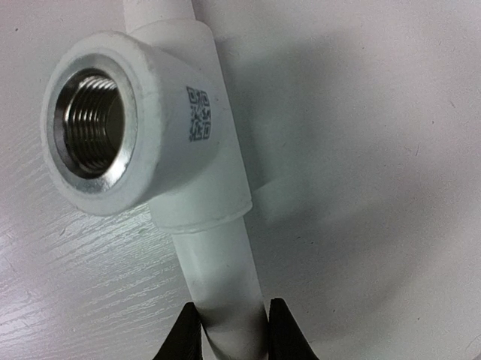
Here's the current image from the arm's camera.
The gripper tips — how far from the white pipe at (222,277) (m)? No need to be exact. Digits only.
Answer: 0.03
